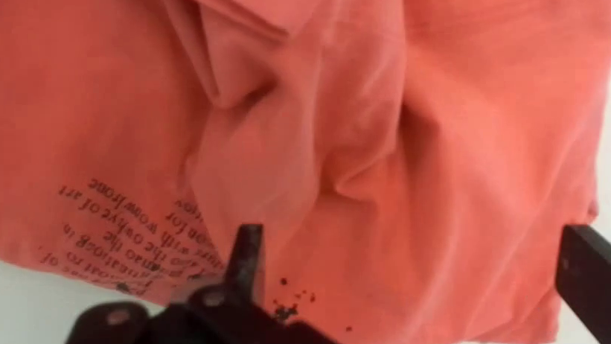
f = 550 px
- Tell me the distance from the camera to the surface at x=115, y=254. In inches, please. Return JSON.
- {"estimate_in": 10.5}
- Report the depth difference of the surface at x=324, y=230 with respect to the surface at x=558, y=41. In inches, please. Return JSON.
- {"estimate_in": 1.4}
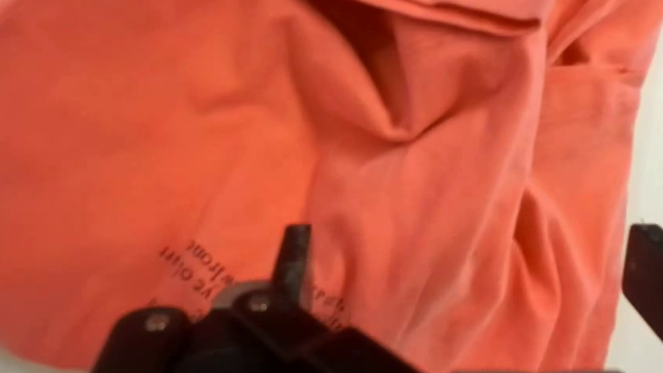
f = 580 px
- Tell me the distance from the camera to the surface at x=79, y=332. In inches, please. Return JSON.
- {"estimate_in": 9.0}
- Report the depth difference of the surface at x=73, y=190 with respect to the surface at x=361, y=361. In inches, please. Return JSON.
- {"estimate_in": 5.1}
